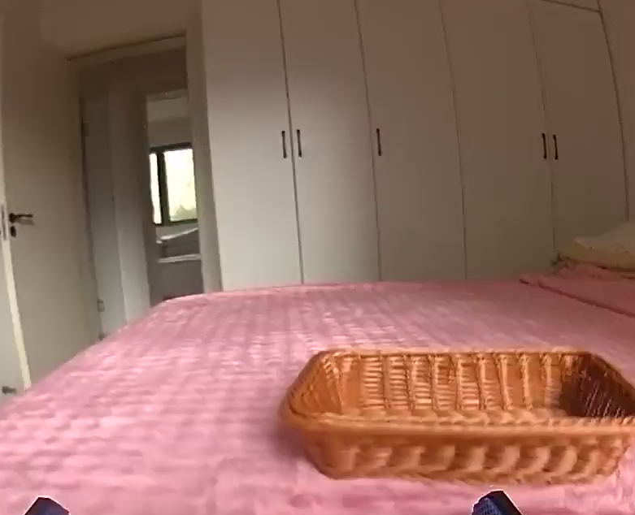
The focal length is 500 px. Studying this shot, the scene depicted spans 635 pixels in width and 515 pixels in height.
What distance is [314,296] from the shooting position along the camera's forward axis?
133.3cm

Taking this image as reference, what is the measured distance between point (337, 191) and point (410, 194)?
33.1 centimetres

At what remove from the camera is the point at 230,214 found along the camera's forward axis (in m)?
2.230

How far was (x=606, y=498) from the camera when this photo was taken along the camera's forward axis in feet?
0.962

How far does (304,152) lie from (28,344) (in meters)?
1.588

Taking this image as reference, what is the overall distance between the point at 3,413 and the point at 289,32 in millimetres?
2122

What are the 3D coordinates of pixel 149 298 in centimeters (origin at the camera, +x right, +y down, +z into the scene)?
(-139.3, 31.4, 399.4)

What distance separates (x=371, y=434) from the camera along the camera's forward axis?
12.70 inches

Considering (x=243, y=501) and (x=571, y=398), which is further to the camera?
(x=571, y=398)

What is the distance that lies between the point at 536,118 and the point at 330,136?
3.390ft

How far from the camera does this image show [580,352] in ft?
1.497

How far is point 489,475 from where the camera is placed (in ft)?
1.085

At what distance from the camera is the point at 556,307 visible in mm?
1056

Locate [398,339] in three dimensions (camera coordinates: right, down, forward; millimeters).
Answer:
(133, 130, 801)

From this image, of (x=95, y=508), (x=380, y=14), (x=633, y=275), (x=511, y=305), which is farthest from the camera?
(x=380, y=14)

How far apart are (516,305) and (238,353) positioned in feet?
2.201

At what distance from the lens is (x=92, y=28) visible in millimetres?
2604

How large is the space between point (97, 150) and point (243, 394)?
12.820ft

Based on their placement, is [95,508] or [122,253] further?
[122,253]

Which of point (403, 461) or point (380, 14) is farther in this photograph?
point (380, 14)

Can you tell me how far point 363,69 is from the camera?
7.317 ft

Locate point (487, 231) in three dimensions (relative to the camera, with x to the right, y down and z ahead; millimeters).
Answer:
(804, -145, 2295)

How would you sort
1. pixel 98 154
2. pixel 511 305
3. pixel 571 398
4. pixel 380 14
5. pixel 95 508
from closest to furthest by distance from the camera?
1. pixel 95 508
2. pixel 571 398
3. pixel 511 305
4. pixel 380 14
5. pixel 98 154
